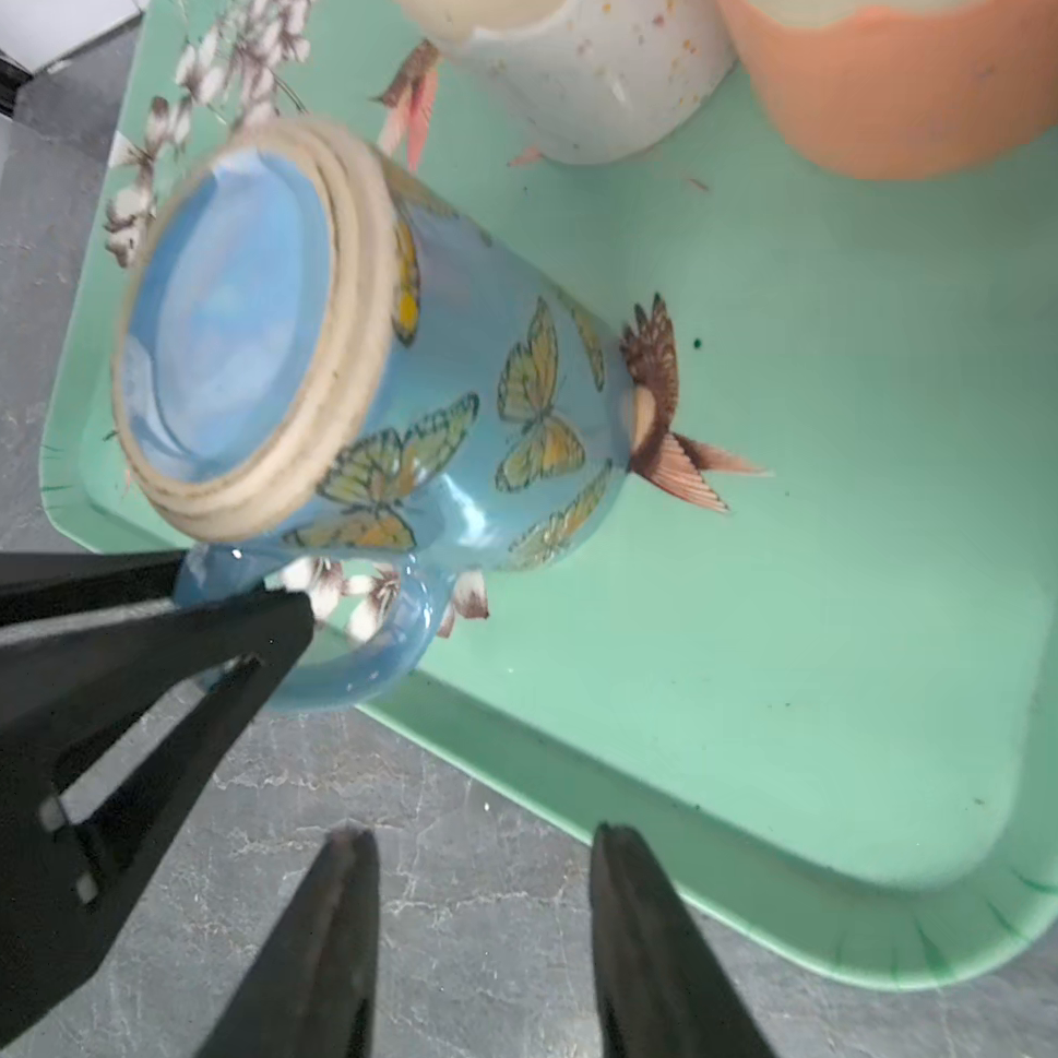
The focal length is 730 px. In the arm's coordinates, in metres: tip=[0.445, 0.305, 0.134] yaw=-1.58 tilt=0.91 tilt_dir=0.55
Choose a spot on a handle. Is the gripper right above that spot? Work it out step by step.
Handle: at (378, 665)
Going straight down, the gripper lands at: (742, 770)
Error right in the image ≈ -0.086 m
Error up in the image ≈ 0.022 m
Image right, in the arm's axes = (cos(yaw), sin(yaw)) = (cos(-1.58), sin(-1.58)) = (-0.009, -1.000)
Image up, in the arm's axes = (-sin(yaw), cos(yaw)) = (1.000, -0.009)
Move = error right · image right + error up · image up = -0.086 · (-0.009, -1.000) + 0.022 · (1.000, -0.009) = (0.023, 0.086) m
Target = tip + move = (0.445, 0.305) + (0.023, 0.086) = (0.468, 0.391) m
Length of the move = √(0.023² + 0.086²) = 0.089 m
Lined up (within 0.02 m)? 0.089 ≥ 0.02, so no
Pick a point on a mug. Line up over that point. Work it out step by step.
Mug: at (370, 397)
Going straight down, the gripper lands at: (742, 770)
Error right in the image ≈ -0.026 m
Error up in the image ≈ 0.065 m
Image right, in the arm's axes = (cos(yaw), sin(yaw)) = (cos(-1.58), sin(-1.58)) = (-0.009, -1.000)
Image up, in the arm's axes = (-sin(yaw), cos(yaw)) = (1.000, -0.009)
Move = error right · image right + error up · image up = -0.026 · (-0.009, -1.000) + 0.065 · (1.000, -0.009) = (0.065, 0.025) m
Target = tip + move = (0.445, 0.305) + (0.065, 0.025) = (0.510, 0.330) m
Length of the move = √(0.065² + 0.025²) = 0.070 m
Lined up before moving (within 0.02 m)? 0.070 ≥ 0.02, so no
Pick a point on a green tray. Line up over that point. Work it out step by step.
Green tray: at (822, 684)
Going straight down, the gripper lands at: (742, 770)
Error right in the image ≈ 0.022 m
Error up in the image ≈ 0.020 m
Image right, in the arm's axes = (cos(yaw), sin(yaw)) = (cos(-1.58), sin(-1.58)) = (-0.009, -1.000)
Image up, in the arm's axes = (-sin(yaw), cos(yaw)) = (1.000, -0.009)
Move = error right · image right + error up · image up = 0.022 · (-0.009, -1.000) + 0.020 · (1.000, -0.009) = (0.020, -0.022) m
Target = tip + move = (0.445, 0.305) + (0.020, -0.022) = (0.465, 0.283) m
Length of the move = √(0.020² + (-0.022)²) = 0.030 m
Lined up before moving (within 0.02 m)? 0.030 ≥ 0.02, so no
